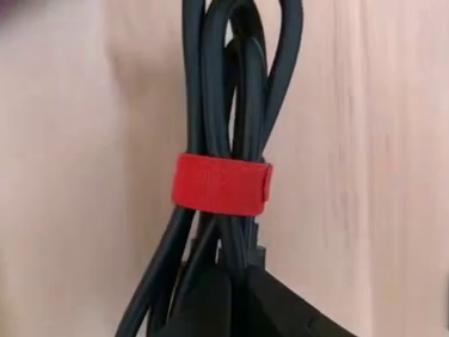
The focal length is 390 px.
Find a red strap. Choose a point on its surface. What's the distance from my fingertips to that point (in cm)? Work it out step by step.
Where the fingertips would meet: pixel (238, 286), depth ≈ 11.0 cm
Red strap: pixel (219, 184), depth ≈ 8.9 cm
Forward = object depth − fingertip depth = 8.9 − 11.0 = -2.1 cm
Right of the fingertips ≈ -0.6 cm
Down from the fingertips ≈ -2.7 cm
Total distance = √(forward² + right² + down²) = √((-2.1)² + (-0.6)² + (-2.7)²) = 3.5 cm
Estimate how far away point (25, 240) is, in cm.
12.9
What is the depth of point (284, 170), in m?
0.147
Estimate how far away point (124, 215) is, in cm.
13.5
